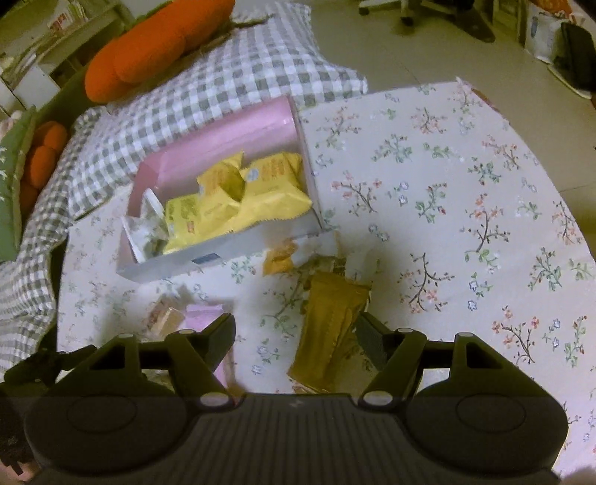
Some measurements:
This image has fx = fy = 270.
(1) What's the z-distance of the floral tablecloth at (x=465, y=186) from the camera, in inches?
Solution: 9.8 in
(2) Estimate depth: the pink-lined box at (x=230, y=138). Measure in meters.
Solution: 0.373 m
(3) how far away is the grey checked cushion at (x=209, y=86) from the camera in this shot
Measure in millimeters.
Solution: 357 mm
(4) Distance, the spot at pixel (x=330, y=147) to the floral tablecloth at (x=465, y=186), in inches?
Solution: 6.5 in
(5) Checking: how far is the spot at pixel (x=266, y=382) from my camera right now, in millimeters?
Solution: 228 mm
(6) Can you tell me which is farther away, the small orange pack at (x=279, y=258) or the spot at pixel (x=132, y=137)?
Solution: the spot at pixel (x=132, y=137)
